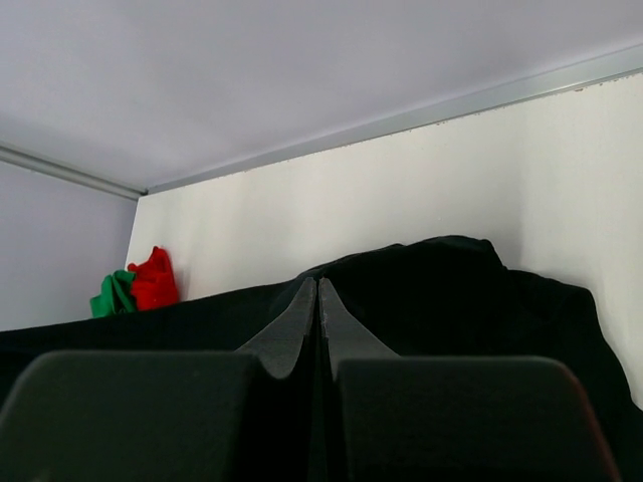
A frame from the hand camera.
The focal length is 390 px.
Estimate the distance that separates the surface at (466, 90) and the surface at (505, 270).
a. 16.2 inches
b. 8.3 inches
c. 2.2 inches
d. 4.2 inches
b

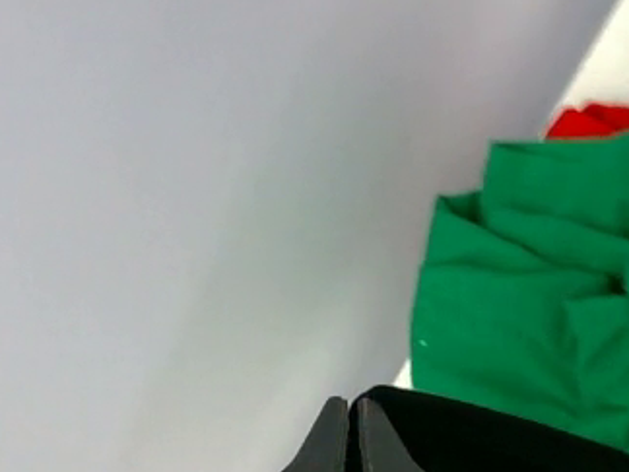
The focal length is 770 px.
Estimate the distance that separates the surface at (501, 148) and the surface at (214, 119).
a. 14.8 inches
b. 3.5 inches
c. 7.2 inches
c

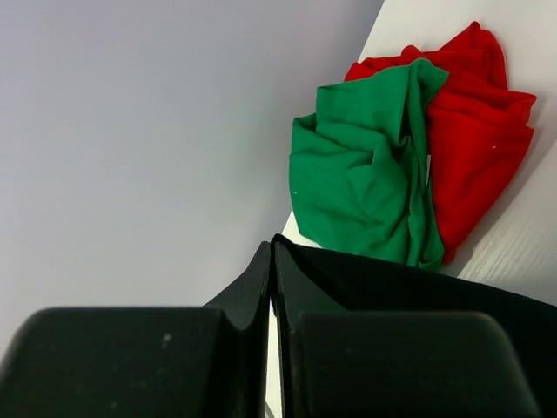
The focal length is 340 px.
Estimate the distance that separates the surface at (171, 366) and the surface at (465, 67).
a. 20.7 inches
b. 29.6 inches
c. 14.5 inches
c

